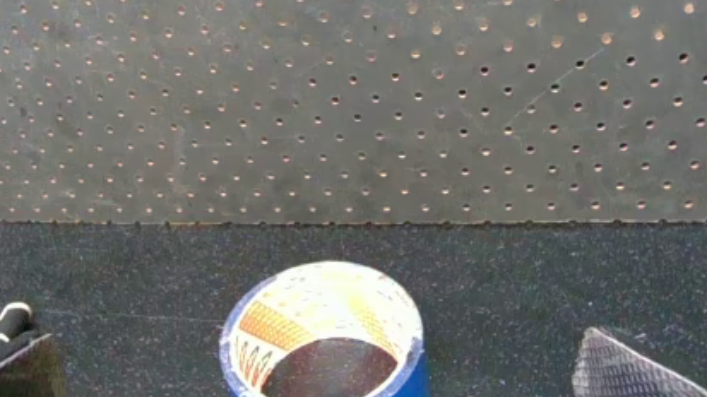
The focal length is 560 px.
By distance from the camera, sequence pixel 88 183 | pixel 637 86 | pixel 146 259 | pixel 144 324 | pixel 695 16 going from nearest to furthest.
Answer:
pixel 695 16
pixel 637 86
pixel 144 324
pixel 146 259
pixel 88 183

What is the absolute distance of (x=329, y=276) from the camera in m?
0.272

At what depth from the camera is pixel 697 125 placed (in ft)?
1.042

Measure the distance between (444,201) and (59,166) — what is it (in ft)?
0.948

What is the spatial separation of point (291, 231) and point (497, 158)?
148 mm

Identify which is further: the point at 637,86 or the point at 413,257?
the point at 413,257

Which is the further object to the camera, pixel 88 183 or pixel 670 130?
pixel 88 183

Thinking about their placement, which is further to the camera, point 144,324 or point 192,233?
point 192,233

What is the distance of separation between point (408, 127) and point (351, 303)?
12.1 cm

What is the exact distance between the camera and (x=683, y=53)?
0.981 feet

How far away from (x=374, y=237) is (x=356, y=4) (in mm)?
152

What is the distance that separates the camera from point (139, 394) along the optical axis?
0.958 feet

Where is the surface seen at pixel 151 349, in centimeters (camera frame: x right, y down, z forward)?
(-11.6, 8.6, 31.8)

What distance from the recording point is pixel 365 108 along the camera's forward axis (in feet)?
1.140

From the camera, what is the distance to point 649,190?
0.343m

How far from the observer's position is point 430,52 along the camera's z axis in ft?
1.059

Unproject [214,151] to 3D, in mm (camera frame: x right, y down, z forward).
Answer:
(-97, -33, 384)

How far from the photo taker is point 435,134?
13.69 inches

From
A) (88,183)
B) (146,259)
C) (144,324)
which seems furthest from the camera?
(88,183)

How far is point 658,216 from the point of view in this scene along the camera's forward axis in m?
0.350

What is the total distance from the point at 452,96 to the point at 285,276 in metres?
0.148

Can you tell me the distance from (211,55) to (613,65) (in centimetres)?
23.6

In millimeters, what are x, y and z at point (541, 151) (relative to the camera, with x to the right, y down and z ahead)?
(112, -29, 341)
